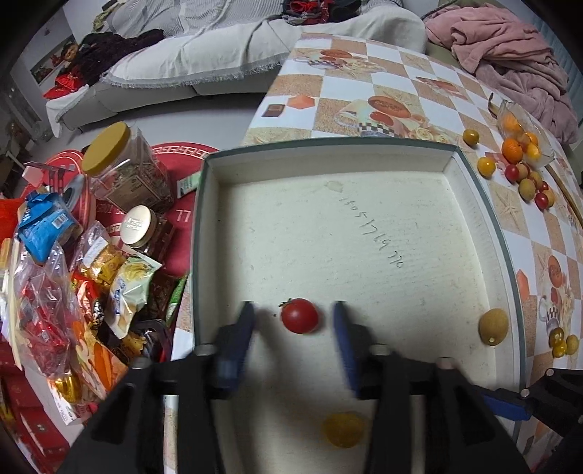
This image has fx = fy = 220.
How far back from the lens is the point at (x=308, y=209)? Round it. -> About 0.16 metres
For this image, determine the depth of the point at (x=423, y=375). Round it. -> About 0.06 metres
Quick one: depth of the point at (x=265, y=401)? Round it. -> About 0.11 metres
I'd like to know how much farther the point at (x=325, y=162) is than the point at (x=352, y=361) from where the camera is. Round it. -> About 0.09 metres
The point at (x=354, y=251) or the point at (x=246, y=86): which one is nearer the camera? -> The point at (x=354, y=251)
I'm wondering how far the point at (x=265, y=401) is from the point at (x=423, y=375). Round it. -> About 0.09 metres
